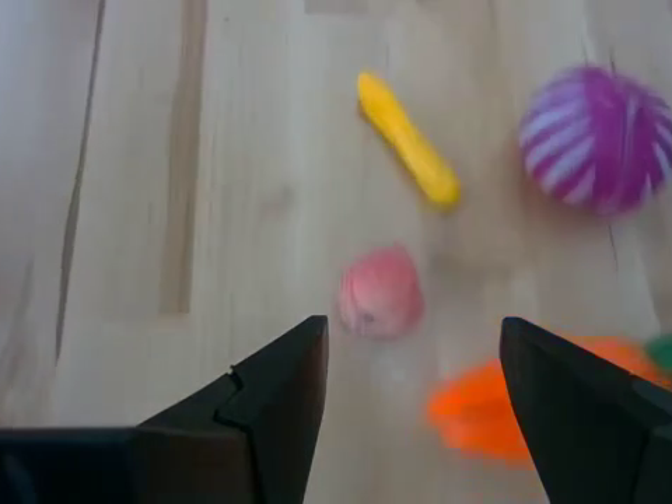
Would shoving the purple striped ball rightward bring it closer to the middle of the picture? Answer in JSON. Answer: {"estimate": "no"}
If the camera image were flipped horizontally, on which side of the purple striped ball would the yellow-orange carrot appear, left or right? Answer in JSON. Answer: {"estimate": "right"}
